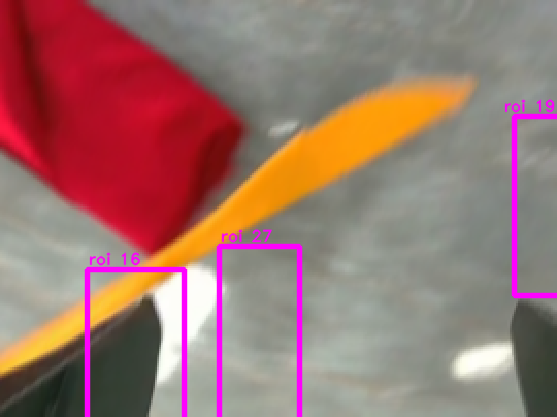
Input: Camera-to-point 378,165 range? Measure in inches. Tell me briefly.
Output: 11.7 inches.
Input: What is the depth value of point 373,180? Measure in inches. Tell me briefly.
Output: It's roughly 11.7 inches from the lens.
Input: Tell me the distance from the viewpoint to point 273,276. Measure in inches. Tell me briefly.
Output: I'd estimate 12.1 inches.
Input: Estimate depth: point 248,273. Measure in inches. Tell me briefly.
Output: 12.3 inches.
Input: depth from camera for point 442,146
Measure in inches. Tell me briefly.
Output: Roughly 11.4 inches from the viewpoint.
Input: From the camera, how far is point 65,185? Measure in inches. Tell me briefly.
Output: 12.6 inches.
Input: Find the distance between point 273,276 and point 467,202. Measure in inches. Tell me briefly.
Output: 3.9 inches or so.
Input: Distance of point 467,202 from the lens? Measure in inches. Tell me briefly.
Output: Somewhere near 11.2 inches.
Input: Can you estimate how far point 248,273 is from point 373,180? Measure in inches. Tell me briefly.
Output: Somewhere around 3.0 inches.
